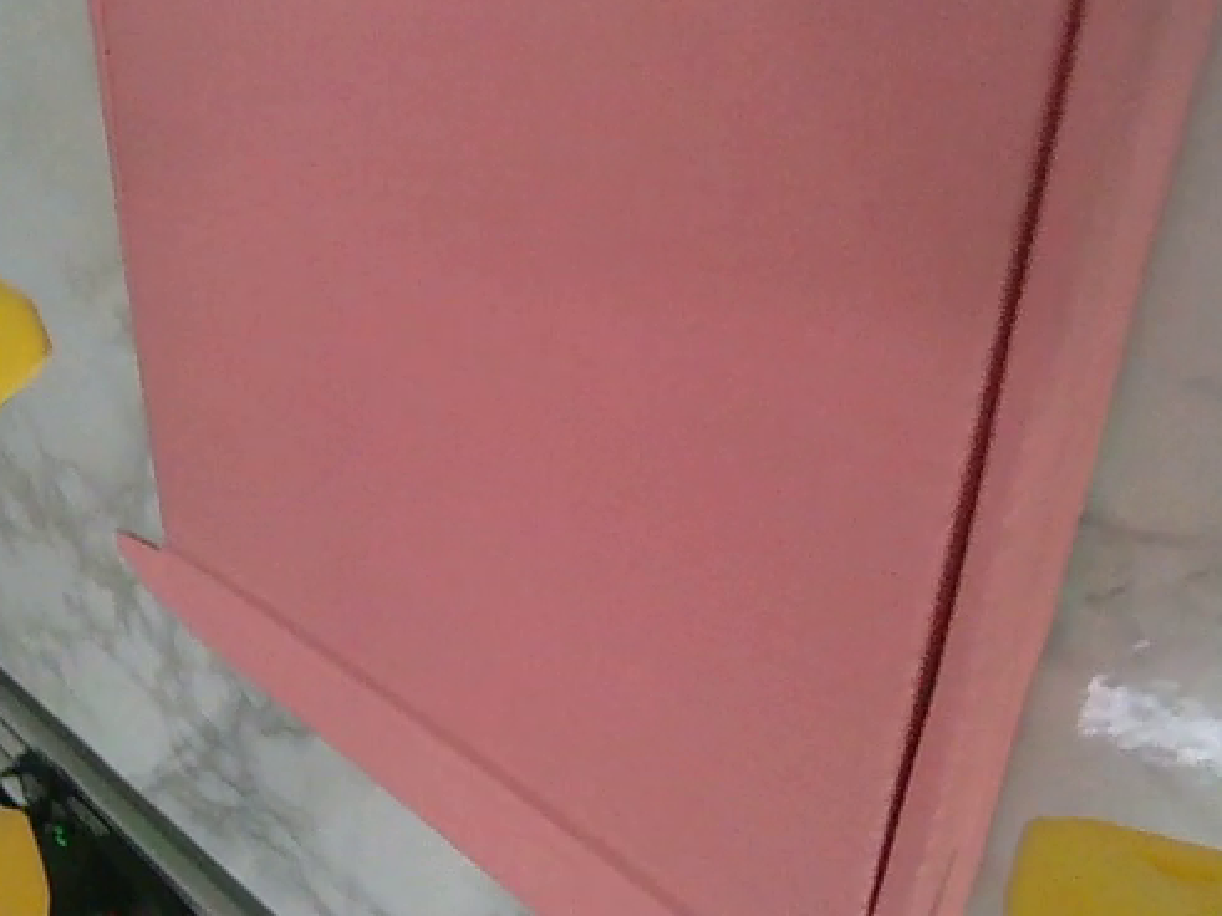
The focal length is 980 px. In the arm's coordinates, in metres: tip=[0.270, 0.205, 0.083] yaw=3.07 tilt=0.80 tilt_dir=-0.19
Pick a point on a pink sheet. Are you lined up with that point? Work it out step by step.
Pink sheet: at (566, 265)
Going straight down, the gripper lands at: (758, 708)
Error right in the image ≈ -0.033 m
Error up in the image ≈ 0.051 m
Image right, in the arm's axes = (cos(yaw), sin(yaw)) = (cos(3.07), sin(3.07)) = (-0.997, 0.072)
Image up, in the arm's axes = (-sin(yaw), cos(yaw)) = (-0.072, -0.997)
Move = error right · image right + error up · image up = -0.033 · (-0.997, 0.072) + 0.051 · (-0.072, -0.997) = (0.029, -0.053) m
New position = tip + move = (0.270, 0.205) + (0.029, -0.053) = (0.299, 0.152) m
Length of the move = √(0.029² + (-0.053)²) = 0.060 m
Lined up (within 0.02 m)? 0.060 ≥ 0.02, so no
